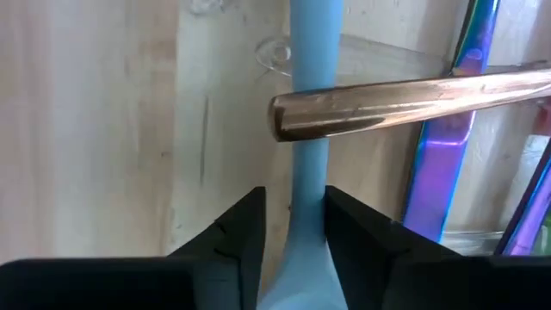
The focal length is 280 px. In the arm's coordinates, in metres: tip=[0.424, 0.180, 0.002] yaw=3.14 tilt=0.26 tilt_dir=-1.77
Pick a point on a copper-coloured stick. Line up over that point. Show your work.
Copper-coloured stick: at (413, 100)
Where the gripper would land: (302, 203)
Error right in the picture: about 0.034 m
Error up in the picture: about 0.038 m
Picture right, in the arm's axes = (cos(yaw), sin(yaw)) = (cos(3.14), sin(3.14)) = (-1.000, 0.002)
Picture up, in the arm's axes = (-sin(yaw), cos(yaw)) = (-0.002, -1.000)
Move = error right * picture right + error up * picture up = 0.034 * (-1.000, 0.002) + 0.038 * (-0.002, -1.000) = (-0.034, -0.038) m
Goal = tip + move = (0.424, 0.180) + (-0.034, -0.038) = (0.390, 0.142) m
Distance to move = sqrt((-0.034)^2 + (-0.038)^2) = 0.051 m
Already lined up (within 0.02 m)? 0.051 >= 0.02, so no
